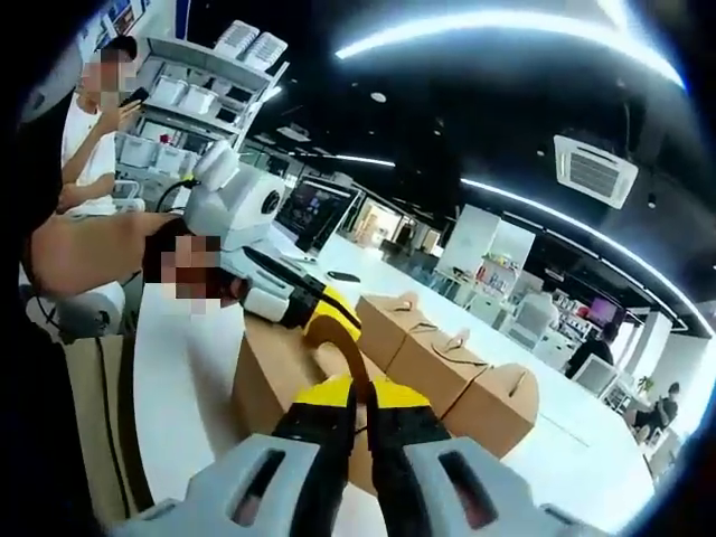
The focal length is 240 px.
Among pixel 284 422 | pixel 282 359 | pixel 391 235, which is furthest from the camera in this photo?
pixel 391 235

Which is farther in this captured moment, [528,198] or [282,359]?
[528,198]

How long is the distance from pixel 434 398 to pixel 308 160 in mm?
5618

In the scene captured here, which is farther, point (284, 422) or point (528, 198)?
point (528, 198)

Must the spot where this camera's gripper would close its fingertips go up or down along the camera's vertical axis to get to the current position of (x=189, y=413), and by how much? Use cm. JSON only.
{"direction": "down", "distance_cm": 6.0}

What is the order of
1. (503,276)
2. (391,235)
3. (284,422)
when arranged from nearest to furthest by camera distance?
(284,422) → (503,276) → (391,235)

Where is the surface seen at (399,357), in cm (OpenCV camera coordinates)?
(4.8, 11.0, 28.2)

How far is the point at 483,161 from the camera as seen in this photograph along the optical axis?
2913 millimetres

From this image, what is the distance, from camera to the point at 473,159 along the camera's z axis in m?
3.017

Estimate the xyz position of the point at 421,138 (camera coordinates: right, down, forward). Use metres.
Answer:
(0.944, -2.099, 3.253)

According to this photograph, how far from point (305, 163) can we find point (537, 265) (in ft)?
19.037

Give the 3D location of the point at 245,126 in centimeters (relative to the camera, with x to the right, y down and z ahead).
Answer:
(-97.2, -120.1, 153.9)

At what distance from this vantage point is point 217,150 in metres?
0.135

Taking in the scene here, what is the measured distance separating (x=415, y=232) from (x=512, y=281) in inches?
92.95

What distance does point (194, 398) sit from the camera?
141mm

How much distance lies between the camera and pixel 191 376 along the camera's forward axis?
0.529 feet

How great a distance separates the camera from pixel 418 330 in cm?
29.6

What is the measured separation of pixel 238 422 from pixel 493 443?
262 mm

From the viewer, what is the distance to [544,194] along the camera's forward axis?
2.575m

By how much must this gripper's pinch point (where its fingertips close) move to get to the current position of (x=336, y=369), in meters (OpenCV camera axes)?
(-0.029, 0.015, 0.029)

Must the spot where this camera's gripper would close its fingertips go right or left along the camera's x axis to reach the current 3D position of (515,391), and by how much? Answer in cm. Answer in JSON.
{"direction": "right", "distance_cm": 16.2}

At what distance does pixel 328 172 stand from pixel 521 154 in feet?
13.427

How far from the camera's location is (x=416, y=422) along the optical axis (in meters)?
0.070

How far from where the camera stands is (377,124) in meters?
3.441

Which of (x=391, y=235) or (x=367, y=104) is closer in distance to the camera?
(x=367, y=104)

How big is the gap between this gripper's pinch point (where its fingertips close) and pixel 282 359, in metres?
0.065

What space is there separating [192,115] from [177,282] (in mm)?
2032
